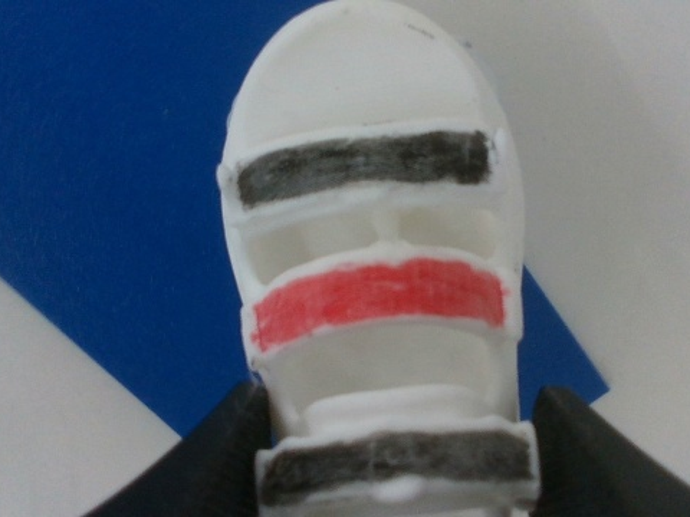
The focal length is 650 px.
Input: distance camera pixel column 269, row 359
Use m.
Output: 0.099
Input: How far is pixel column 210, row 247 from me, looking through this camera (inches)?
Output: 6.1
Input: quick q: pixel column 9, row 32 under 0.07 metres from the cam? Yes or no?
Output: no
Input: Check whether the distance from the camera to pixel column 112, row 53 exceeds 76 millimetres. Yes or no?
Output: yes
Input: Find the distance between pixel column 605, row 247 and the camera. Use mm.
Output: 174
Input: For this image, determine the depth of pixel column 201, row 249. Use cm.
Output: 15.5
